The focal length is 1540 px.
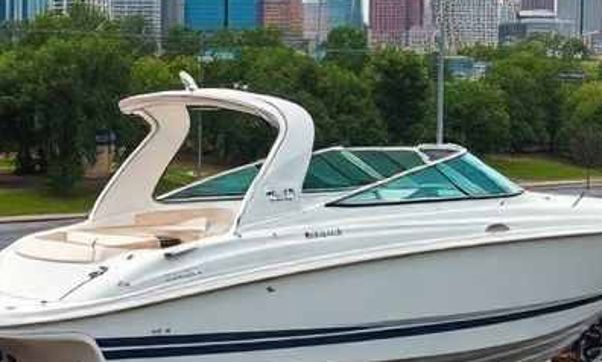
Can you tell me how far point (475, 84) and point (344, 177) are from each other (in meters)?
59.8

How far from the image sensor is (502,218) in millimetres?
14104

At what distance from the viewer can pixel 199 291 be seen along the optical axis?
12.0 m

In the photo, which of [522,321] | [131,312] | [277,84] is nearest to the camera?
[131,312]

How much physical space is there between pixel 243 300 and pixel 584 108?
197 ft

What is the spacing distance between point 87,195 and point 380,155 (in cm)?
5224

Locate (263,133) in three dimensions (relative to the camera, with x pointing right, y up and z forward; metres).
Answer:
(-1.24, 1.59, 51.08)

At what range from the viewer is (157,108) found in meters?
14.6

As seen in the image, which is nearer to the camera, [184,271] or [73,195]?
[184,271]

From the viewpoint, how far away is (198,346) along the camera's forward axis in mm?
12096

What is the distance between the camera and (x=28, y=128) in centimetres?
6720

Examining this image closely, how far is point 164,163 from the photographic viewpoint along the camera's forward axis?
14.7 m

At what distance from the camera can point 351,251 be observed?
42.5 ft

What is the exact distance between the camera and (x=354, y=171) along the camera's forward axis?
13.7 m

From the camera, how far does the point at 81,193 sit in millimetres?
65435

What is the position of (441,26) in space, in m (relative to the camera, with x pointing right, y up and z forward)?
(3.76, 4.12, 41.18)

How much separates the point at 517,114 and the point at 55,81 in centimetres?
2263

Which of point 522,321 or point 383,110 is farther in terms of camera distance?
point 383,110

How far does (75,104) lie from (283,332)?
5467 cm

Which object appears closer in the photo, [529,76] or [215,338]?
[215,338]

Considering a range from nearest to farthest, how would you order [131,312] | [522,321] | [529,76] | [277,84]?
[131,312], [522,321], [277,84], [529,76]

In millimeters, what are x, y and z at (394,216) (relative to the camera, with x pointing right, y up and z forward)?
(819, -313, 13472)

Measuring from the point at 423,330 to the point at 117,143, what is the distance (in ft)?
184
